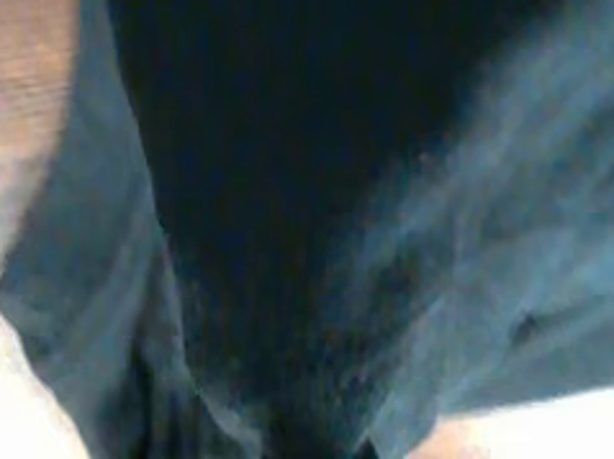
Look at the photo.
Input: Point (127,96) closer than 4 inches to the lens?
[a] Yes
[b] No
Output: b
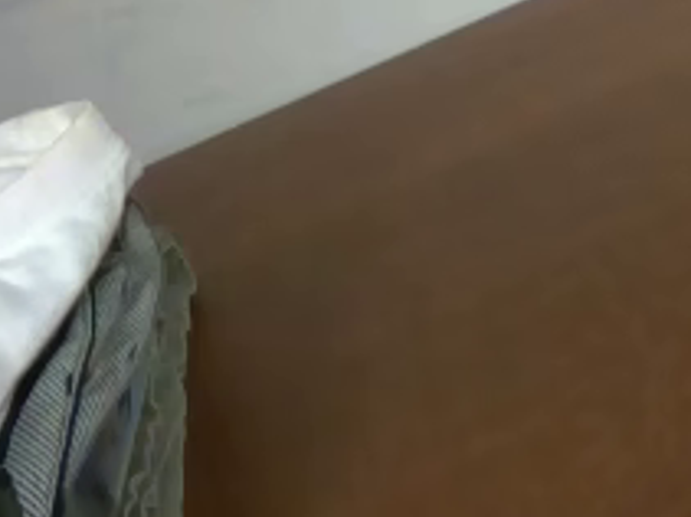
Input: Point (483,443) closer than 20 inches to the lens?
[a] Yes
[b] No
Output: a
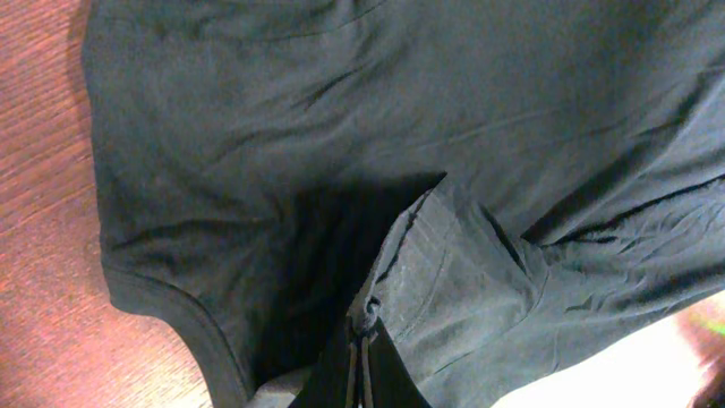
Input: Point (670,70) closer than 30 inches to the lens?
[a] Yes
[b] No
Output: a
